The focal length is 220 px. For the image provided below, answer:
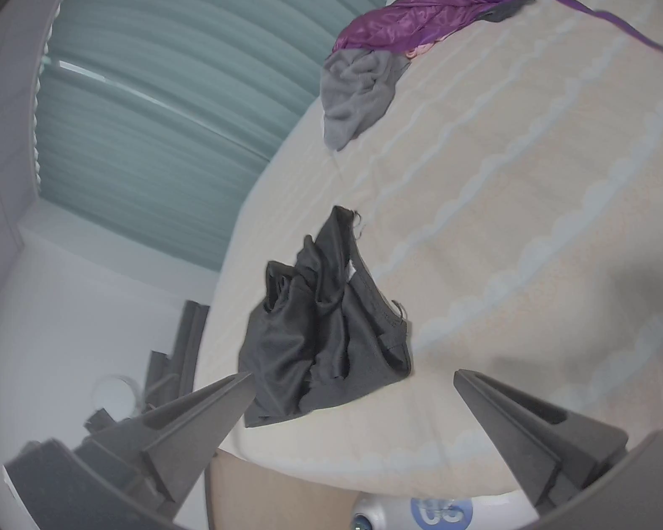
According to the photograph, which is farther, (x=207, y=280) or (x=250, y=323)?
(x=207, y=280)

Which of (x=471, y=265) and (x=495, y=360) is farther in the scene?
(x=471, y=265)

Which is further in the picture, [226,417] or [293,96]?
[293,96]

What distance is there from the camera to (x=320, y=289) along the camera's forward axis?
0.747ft

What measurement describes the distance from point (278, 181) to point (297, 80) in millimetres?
998

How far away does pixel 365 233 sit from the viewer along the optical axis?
240 millimetres

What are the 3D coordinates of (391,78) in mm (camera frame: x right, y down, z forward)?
(105, -349, 322)

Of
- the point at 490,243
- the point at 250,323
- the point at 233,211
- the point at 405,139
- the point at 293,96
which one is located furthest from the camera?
the point at 233,211

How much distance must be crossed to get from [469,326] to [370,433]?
11.2 centimetres

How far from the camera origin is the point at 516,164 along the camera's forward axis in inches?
4.74

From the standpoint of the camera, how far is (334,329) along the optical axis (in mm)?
207

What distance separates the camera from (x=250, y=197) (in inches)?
52.91

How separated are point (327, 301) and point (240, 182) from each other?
1.86 meters

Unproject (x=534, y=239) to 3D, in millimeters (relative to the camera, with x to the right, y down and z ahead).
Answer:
(122, -16, 100)

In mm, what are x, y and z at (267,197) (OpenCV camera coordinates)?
(-247, -256, 810)

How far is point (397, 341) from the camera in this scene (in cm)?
15.2

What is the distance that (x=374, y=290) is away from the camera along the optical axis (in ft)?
0.64

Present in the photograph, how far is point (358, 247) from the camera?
240 millimetres

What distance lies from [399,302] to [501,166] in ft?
0.45

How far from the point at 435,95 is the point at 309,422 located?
1.364ft

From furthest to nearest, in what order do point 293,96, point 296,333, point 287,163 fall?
point 293,96 → point 287,163 → point 296,333

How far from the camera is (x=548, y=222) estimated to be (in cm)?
9.4

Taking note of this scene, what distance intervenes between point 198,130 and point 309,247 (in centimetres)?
173.9
